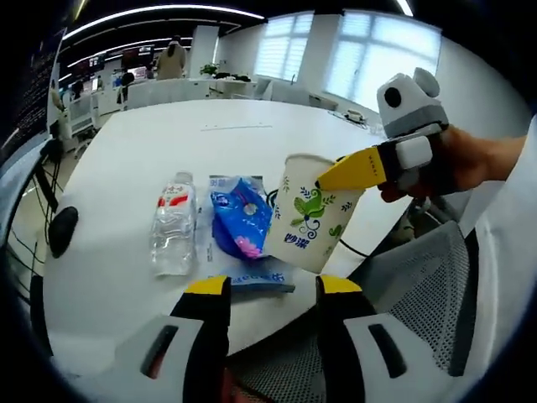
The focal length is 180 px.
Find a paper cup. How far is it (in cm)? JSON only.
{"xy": [310, 218], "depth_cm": 12.6}
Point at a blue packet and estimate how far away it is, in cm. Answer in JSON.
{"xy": [243, 211], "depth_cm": 24.5}
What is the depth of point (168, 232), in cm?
17.7
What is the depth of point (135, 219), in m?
0.215
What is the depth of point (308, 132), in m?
0.715
